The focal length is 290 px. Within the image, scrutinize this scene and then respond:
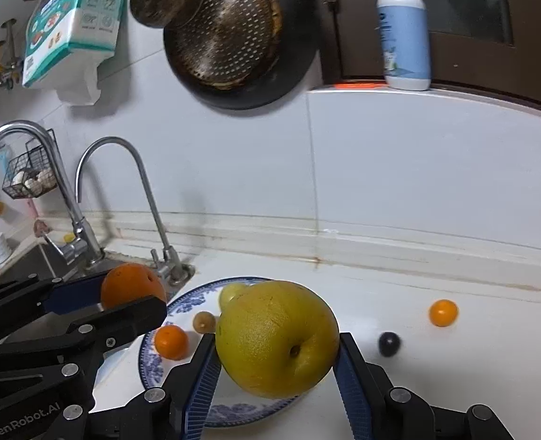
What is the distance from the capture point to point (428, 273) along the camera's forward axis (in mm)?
363

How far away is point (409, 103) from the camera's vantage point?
0.30 metres

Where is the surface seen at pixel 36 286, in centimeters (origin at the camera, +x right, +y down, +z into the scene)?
(-14.2, 3.3, 12.9)

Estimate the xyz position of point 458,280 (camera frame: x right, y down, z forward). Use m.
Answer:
(0.269, 0.077, 0.345)

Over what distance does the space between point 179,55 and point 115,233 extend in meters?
0.46

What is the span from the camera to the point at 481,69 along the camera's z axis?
281mm

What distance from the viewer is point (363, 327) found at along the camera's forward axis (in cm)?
30.5

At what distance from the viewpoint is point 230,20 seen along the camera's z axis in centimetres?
28.6

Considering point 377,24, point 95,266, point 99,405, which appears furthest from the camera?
point 95,266

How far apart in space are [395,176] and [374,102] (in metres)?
0.10

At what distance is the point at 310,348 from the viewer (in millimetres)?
95

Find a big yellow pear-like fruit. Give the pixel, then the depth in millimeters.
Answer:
[276, 338], 92 millimeters

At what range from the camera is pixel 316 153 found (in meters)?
0.38

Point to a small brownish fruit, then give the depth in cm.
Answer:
(204, 321), 31.8 cm

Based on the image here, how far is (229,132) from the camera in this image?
0.41m

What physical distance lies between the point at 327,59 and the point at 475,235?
321 mm

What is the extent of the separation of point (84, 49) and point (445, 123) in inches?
19.94

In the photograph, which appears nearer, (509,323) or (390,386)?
(390,386)
